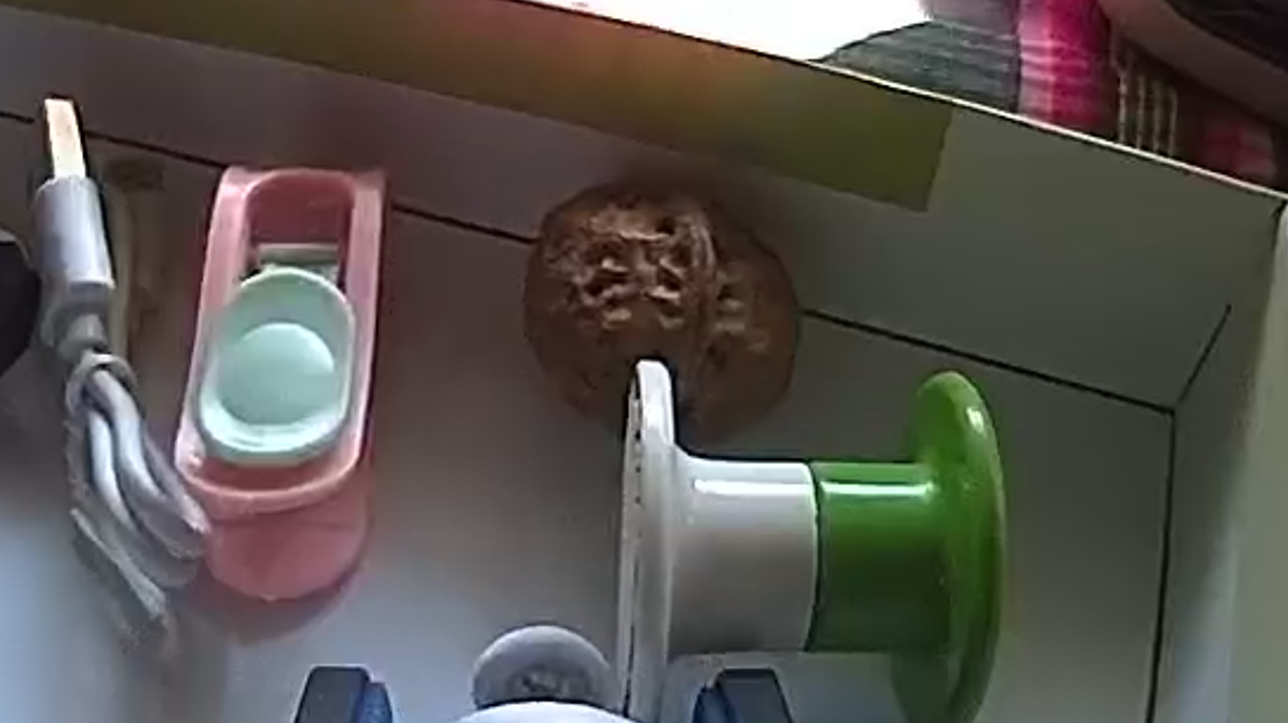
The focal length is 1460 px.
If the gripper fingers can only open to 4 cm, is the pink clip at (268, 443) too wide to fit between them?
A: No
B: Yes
A
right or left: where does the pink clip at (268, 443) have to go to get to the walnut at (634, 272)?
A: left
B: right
B
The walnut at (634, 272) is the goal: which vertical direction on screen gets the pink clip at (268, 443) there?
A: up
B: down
A
